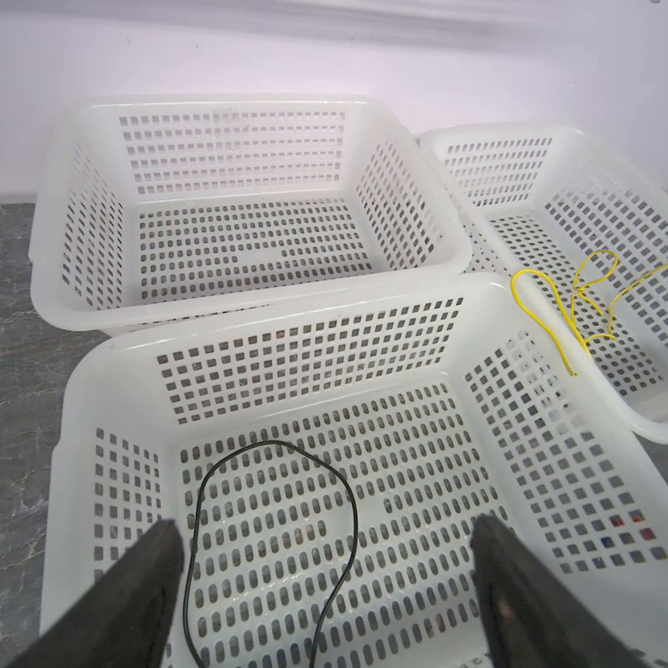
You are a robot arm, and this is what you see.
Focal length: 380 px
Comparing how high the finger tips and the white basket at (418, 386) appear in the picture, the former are lower.
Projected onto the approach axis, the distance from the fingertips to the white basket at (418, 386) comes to 0.244 metres.
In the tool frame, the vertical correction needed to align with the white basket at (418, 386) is 0.125 metres down.
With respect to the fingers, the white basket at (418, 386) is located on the right.
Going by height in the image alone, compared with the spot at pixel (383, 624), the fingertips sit higher.
